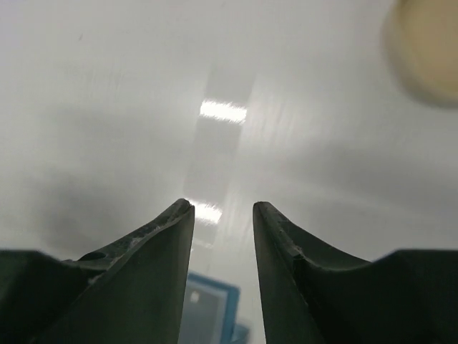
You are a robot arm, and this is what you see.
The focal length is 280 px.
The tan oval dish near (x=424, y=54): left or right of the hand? Right!
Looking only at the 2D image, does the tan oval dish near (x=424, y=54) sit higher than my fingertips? Yes.
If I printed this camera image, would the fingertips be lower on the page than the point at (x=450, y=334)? No.
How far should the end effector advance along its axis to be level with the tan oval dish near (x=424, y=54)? Around 14.1cm to go.
